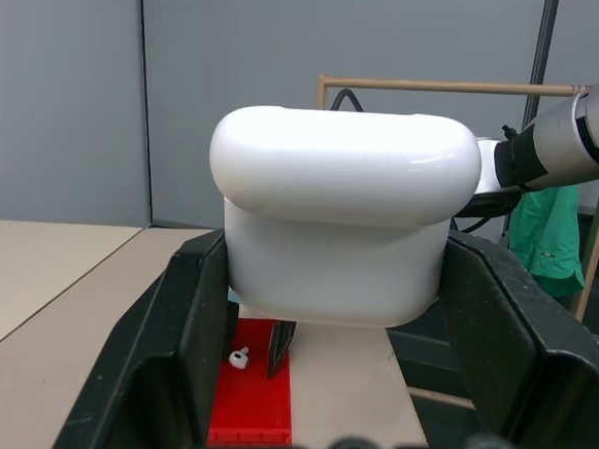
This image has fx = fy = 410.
- Find how much deeper the spot at pixel [0, 322] is than the spot at pixel [360, 163] in this image.
- 30.7 centimeters
- I need the depth offset of the spot at pixel [10, 345] relative to the spot at pixel [378, 277], please.
- 26.0 centimeters
- Give the depth of the spot at pixel [146, 295] relative to the camera.
- 7.0 centimeters
- In this picture, how far from the camera is the spot at pixel [200, 265]?
- 8.0 centimeters
- Give the depth of the spot at pixel [298, 281] relative to the camera.
- 9.1 centimeters
